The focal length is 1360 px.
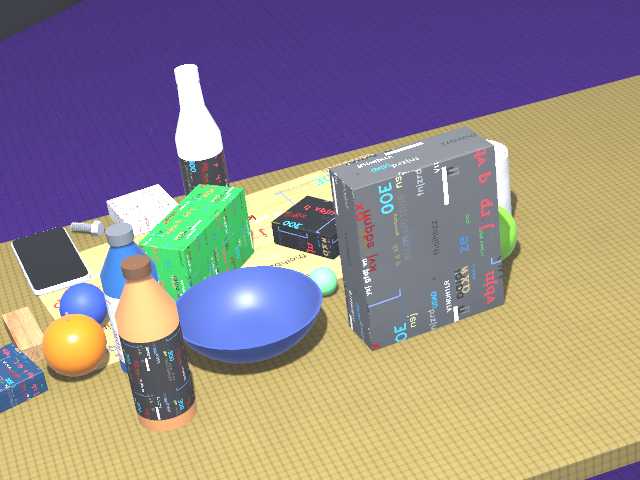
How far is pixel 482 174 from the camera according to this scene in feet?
4.934

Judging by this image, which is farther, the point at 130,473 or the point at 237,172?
the point at 237,172

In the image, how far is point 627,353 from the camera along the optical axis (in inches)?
58.40

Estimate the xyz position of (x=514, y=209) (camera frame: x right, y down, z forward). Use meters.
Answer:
(0.256, -0.040, 1.790)

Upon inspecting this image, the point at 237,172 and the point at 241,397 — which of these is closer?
the point at 241,397

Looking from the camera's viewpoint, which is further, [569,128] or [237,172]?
[237,172]

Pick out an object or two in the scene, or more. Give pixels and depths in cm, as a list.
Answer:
- phone (50, 261): 179.9 cm
- ball (84, 302): 161.9 cm

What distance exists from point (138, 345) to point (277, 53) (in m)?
3.157

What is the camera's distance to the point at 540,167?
1.884m

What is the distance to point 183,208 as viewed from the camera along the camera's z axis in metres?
1.695

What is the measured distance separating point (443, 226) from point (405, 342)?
5.65 inches

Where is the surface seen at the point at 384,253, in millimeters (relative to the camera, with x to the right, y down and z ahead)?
(71, 15, 1494)

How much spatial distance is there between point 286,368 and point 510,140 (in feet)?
1.989

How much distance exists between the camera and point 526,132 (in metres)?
1.984

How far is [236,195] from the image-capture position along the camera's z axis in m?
1.709

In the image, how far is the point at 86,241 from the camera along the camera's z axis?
1.855 m

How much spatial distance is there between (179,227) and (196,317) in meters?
0.119

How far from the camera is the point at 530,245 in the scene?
1.706 m
